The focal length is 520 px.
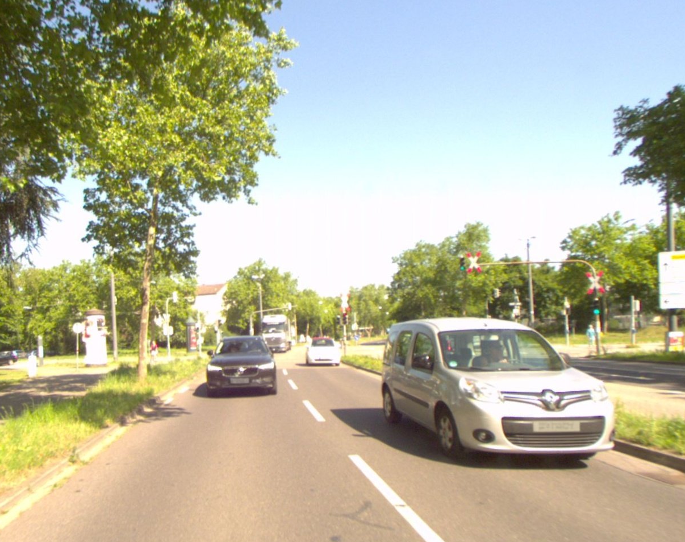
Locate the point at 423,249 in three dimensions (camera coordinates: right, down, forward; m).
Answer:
(10.56, -2.72, 80.67)

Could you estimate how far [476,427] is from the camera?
6.89 metres

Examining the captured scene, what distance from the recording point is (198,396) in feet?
47.0

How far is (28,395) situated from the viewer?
14.8 m

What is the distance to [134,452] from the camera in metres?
7.03

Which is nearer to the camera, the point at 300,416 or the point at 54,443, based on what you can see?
the point at 54,443

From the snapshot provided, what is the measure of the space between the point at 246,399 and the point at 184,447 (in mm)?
6009

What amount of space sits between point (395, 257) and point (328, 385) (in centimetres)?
6409

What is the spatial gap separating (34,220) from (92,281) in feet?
217

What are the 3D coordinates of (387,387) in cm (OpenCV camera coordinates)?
(67, 198, 896)

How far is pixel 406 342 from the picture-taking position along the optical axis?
870cm

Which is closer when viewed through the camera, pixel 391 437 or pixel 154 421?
pixel 391 437

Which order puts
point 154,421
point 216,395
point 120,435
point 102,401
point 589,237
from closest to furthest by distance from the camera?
point 120,435 → point 154,421 → point 102,401 → point 216,395 → point 589,237

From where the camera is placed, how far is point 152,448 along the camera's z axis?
24.1ft

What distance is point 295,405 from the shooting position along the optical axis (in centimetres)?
1254

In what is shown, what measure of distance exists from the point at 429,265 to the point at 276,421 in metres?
72.1

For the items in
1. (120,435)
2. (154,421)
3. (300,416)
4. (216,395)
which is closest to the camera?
(120,435)

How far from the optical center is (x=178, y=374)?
62.9 ft

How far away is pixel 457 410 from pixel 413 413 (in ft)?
2.96

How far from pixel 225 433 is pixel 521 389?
487 cm

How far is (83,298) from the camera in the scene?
236 ft

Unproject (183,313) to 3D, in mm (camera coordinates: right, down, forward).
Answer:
(-23620, 5994, 72300)

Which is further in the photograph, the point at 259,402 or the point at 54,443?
the point at 259,402
